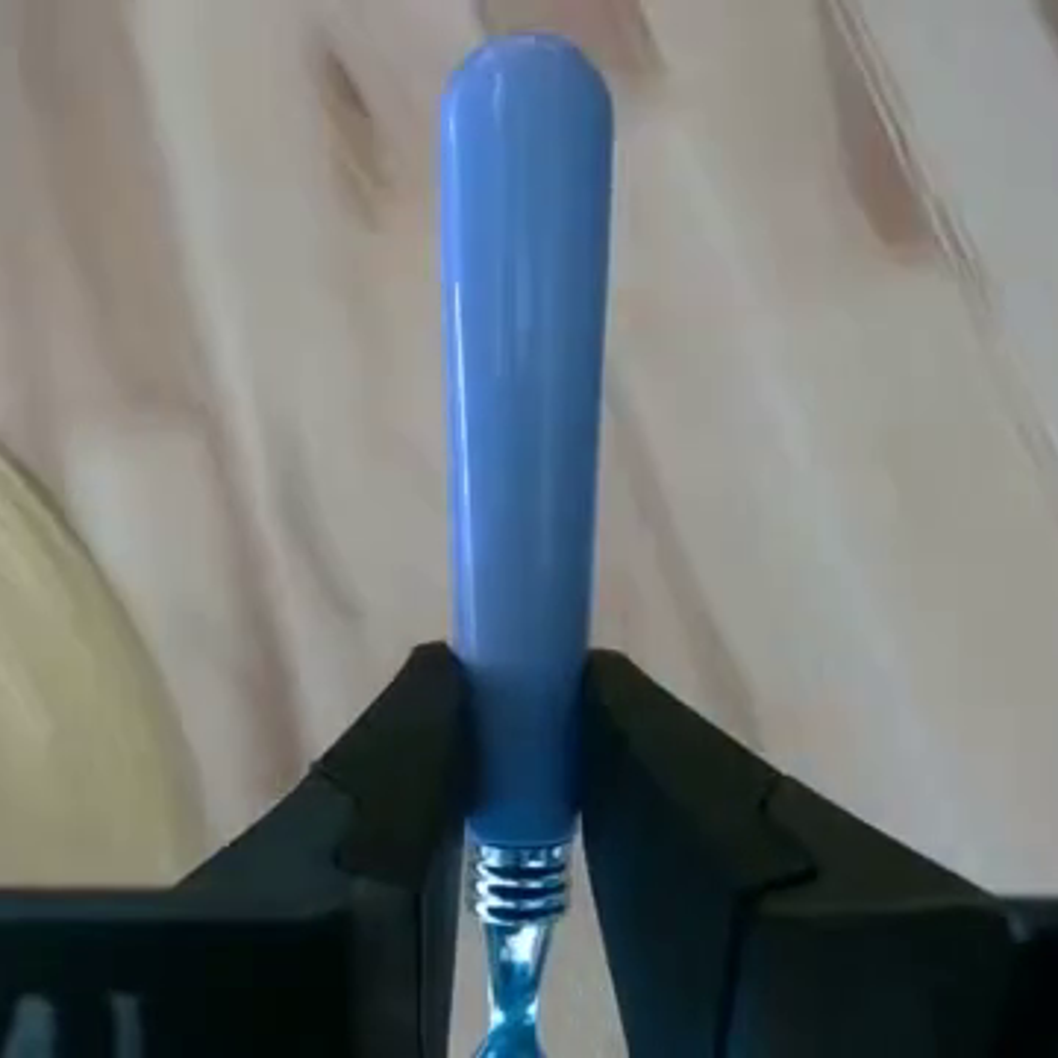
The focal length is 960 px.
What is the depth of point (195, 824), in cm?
24.4
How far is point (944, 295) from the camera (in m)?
0.252
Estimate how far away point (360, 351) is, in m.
0.272
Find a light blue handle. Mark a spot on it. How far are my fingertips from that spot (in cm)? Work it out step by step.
Where the fingertips would meet: pixel (536, 703), depth ~ 11.0 cm
Light blue handle: pixel (530, 101), depth ~ 8.2 cm
Forward = object depth - fingertip depth = 8.2 - 11.0 = -2.8 cm
Right of the fingertips ~ -0.3 cm
Down from the fingertips ~ -5.7 cm
Total distance = sqrt(forward**2 + right**2 + down**2) = sqrt((-2.8)**2 + (-0.3)**2 + (-5.7)**2) = 6.4 cm
